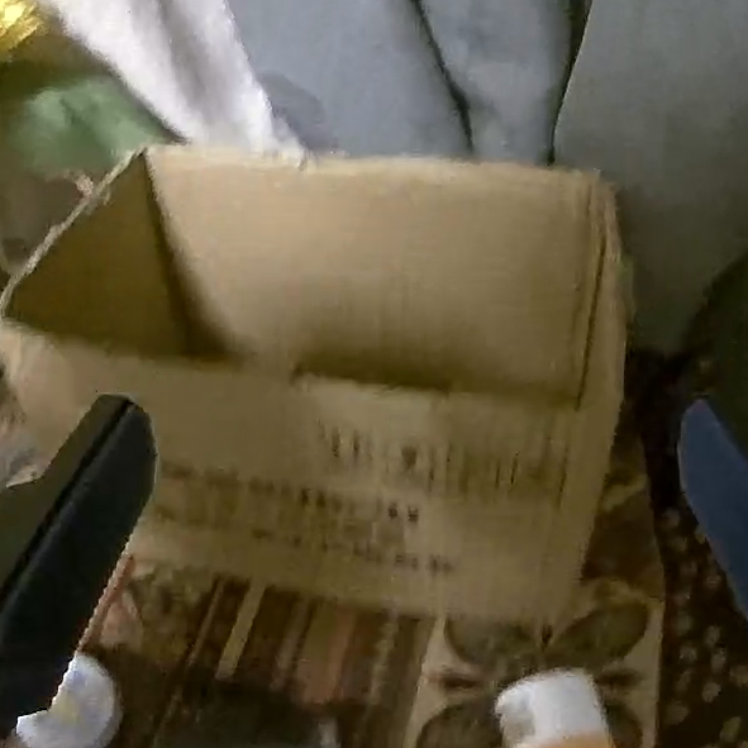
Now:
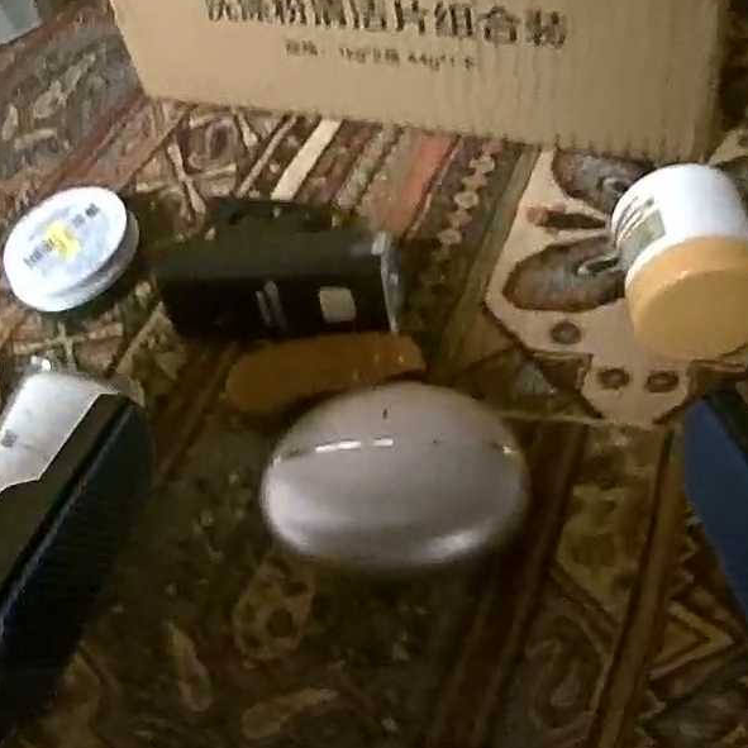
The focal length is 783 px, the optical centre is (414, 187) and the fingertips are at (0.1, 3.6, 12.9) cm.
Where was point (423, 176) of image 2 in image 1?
[341, 646]
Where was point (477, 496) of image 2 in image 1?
out of view
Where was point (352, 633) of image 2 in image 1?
out of view
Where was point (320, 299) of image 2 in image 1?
out of view
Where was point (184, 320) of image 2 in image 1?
out of view
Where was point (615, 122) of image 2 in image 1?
[496, 607]
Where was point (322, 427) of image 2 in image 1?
out of view
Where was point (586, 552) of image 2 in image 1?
out of view
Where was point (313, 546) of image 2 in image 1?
out of view
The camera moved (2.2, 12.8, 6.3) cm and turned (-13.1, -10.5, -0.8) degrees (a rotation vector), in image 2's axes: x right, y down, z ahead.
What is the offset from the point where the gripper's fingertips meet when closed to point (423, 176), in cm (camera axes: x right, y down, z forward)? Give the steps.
Same point in image 1: (341, 646)
Lens distortion: too large to triangulate
Depth by eye: about 27.1 cm
Right of the camera = (x - centre x) * depth / focal length = (423 - 414) * 27.1 / 783 = 0.3 cm
Down from the camera = (y - centre y) * depth / focal length = (176 - 187) * 27.1 / 783 = -0.4 cm
From the fingertips = (right, down, depth) - fingertips = (0.3, -0.4, 27.1) - (0.1, 3.6, 12.9) = (0.2, -4.0, 14.2) cm
Between the fingers? no
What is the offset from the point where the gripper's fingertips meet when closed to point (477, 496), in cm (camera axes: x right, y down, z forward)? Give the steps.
Same point in image 1: out of view, so can't triangulate
Depth by eye: about 15.8 cm
Right of the camera: about 1.4 cm
Down from the camera: about 6.6 cm
From the fingertips = (right, down, depth) - fingertips = (1.4, 6.6, 15.8) - (0.1, 3.6, 12.9) = (1.3, 3.0, 2.9) cm
Between the fingers? no
